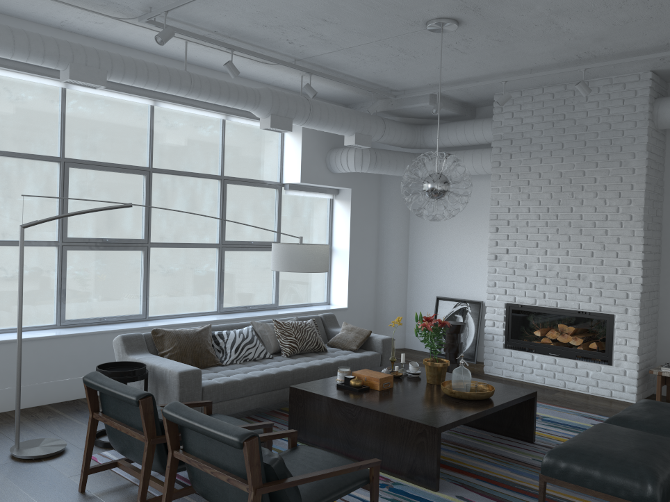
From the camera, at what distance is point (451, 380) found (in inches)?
196

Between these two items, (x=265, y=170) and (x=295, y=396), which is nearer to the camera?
(x=295, y=396)

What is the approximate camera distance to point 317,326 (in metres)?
6.50

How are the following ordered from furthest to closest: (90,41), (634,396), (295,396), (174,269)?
(174,269)
(634,396)
(90,41)
(295,396)

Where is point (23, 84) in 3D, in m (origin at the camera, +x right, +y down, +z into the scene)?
(-9.69, -5.18, 19.06)

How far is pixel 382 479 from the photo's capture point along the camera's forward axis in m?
3.89

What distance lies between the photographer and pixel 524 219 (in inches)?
268

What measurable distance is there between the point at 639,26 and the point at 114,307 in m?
20.0

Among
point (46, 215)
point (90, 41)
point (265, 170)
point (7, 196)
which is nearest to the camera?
point (90, 41)

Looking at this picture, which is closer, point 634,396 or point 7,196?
point 634,396

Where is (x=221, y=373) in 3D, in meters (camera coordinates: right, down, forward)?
(-0.91, 0.99, 4.95)

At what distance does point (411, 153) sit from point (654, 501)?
18.3 feet

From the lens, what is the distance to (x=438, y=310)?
815 centimetres

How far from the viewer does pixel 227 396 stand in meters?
4.68

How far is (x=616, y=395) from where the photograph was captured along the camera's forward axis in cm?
613

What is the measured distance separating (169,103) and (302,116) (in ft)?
4.56

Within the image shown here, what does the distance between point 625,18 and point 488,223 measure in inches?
136

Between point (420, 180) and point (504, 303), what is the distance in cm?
287

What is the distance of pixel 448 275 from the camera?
26.7ft

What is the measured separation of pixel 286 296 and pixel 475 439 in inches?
974

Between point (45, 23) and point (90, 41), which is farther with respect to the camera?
point (90, 41)

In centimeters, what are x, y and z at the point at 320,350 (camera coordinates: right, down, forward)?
(-14, 96, 593)

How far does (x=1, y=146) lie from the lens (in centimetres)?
1784
